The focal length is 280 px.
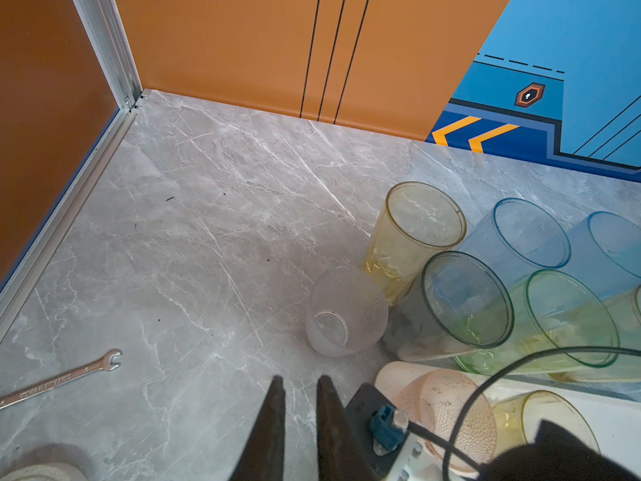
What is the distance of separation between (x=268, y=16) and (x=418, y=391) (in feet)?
1.729

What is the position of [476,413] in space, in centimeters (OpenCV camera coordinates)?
(14.6, 15.3, 27.9)

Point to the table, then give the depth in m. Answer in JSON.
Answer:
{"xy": [194, 247], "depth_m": 0.370}

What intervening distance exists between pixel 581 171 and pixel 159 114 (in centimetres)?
91.5

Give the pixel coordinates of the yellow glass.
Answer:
[537, 419]

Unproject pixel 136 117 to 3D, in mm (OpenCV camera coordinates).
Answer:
(-325, -202, 462)

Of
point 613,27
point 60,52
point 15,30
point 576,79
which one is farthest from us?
point 576,79

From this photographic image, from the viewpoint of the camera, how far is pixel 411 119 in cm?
58.1

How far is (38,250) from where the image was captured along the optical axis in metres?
0.330

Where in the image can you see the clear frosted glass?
(344, 317)

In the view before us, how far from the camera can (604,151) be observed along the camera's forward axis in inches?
25.12

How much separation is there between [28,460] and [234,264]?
0.252 metres

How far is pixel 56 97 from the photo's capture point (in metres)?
0.363

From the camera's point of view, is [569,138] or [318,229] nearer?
[318,229]

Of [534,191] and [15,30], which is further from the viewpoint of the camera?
[534,191]

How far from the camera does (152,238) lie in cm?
36.4

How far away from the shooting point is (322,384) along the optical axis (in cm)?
9.1

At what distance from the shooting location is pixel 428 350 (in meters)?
0.281

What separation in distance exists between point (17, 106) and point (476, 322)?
57.0cm

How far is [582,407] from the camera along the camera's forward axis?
0.378m
